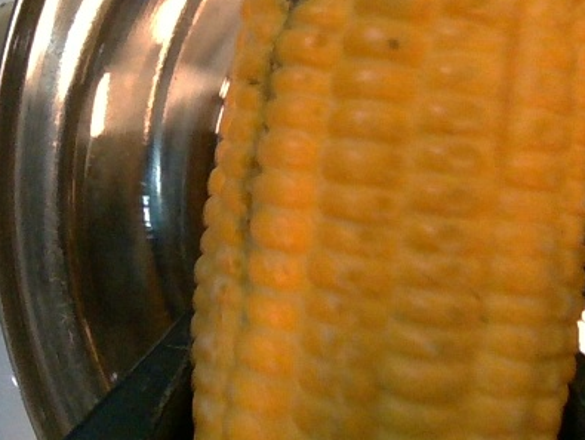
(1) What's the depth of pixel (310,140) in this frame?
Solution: I'd say 64 millimetres.
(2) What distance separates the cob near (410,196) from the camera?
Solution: 61 millimetres from the camera.
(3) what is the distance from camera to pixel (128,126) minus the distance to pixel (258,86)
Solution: 108 millimetres behind.
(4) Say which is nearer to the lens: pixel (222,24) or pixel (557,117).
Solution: Pixel (557,117) is closer to the camera.
